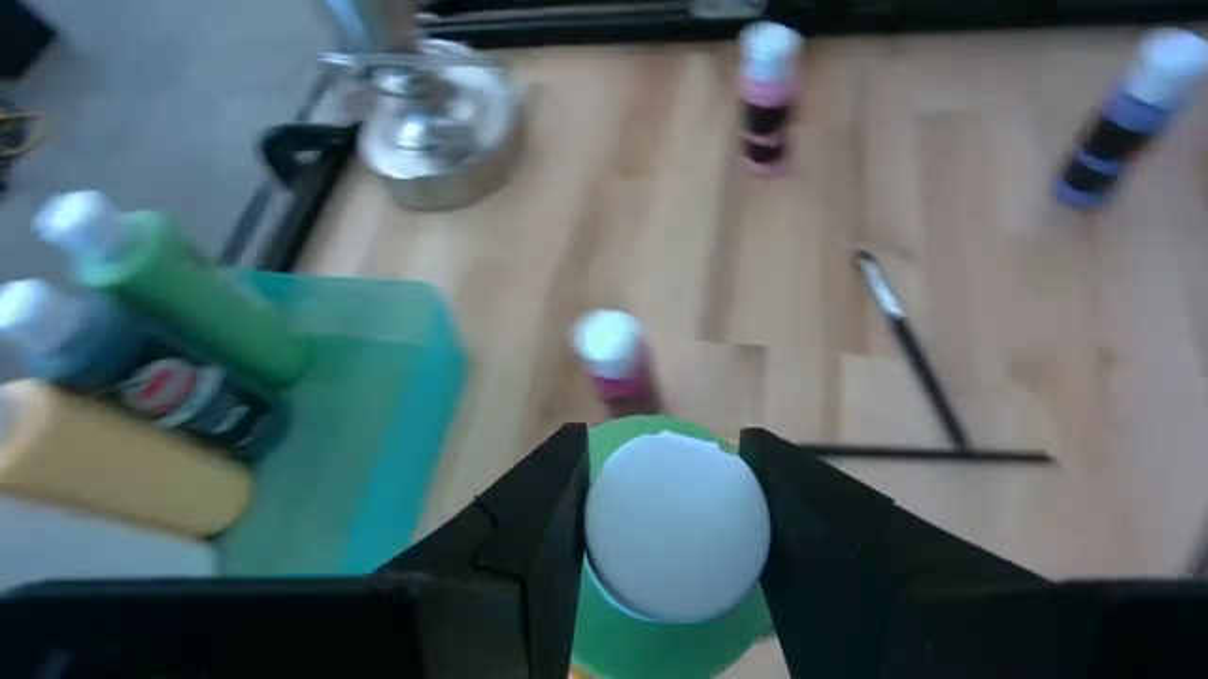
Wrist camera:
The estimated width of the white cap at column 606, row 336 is 3.2 cm.
